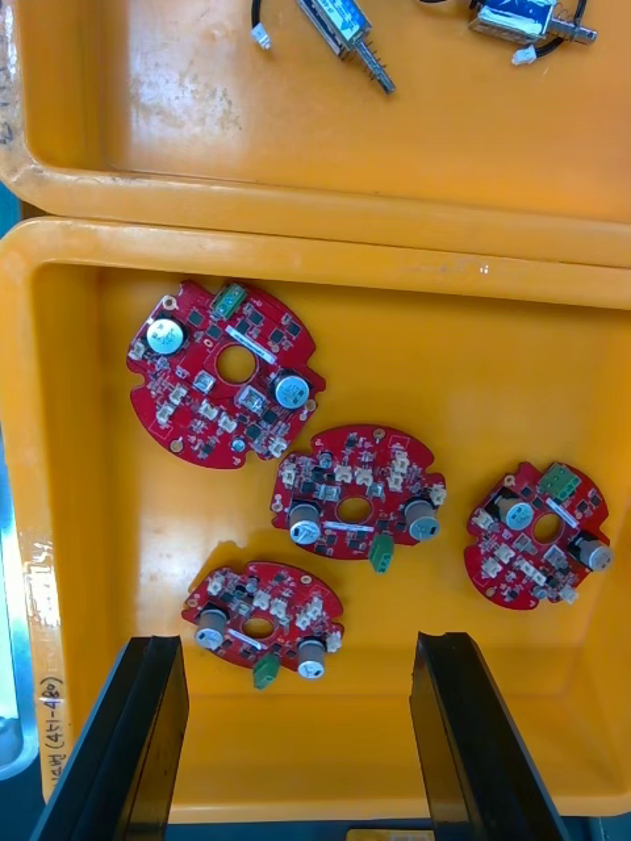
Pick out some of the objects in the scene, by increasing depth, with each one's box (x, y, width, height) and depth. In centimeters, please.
- yellow plastic tray: [0, 0, 631, 265], 22.1 cm
- red circuit board: [128, 281, 197, 188], 25.1 cm
- yellow plastic tray: [0, 219, 631, 602], 27.0 cm
- red circuit board: [271, 424, 175, 136], 27.2 cm
- red circuit board: [181, 561, 163, 110], 29.3 cm
- red circuit board: [464, 463, 145, 147], 29.9 cm

